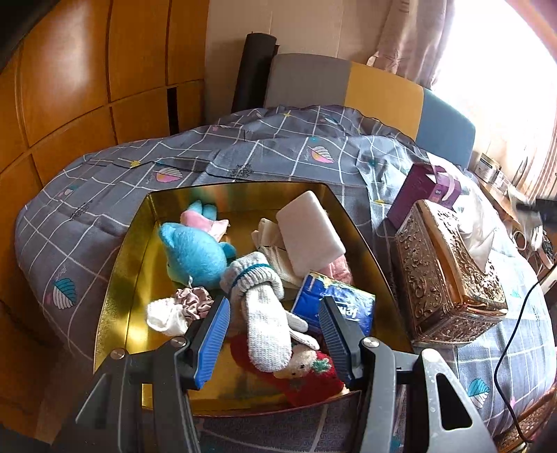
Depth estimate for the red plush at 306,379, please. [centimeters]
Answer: 13.8 centimeters
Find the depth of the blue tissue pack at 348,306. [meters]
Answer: 0.177 meters
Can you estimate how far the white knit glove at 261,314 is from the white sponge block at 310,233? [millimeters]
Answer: 111 millimeters
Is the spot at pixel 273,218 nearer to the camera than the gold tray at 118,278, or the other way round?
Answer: The gold tray at 118,278
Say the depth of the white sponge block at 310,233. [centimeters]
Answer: 22.8 centimeters
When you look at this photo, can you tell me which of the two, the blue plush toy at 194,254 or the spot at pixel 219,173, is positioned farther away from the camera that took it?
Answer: The spot at pixel 219,173
